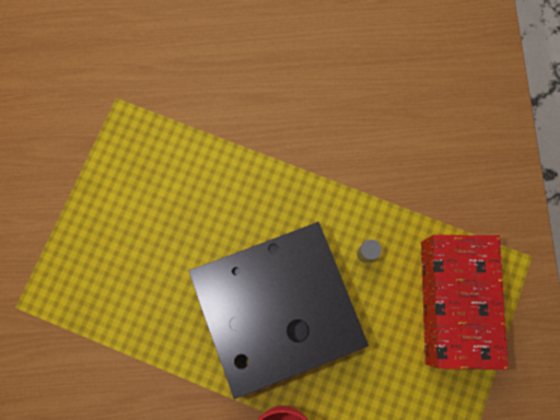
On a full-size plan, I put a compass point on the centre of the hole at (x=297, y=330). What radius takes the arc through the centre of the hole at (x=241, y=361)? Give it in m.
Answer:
0.078 metres
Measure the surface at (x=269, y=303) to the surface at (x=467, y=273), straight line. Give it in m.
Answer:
0.251 metres
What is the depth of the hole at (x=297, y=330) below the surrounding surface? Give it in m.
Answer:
0.047 metres
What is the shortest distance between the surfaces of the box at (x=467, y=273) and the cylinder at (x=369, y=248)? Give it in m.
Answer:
0.063 metres
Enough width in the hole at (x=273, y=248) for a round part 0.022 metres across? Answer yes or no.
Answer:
no
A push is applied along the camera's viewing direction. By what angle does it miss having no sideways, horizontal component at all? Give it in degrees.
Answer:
11 degrees
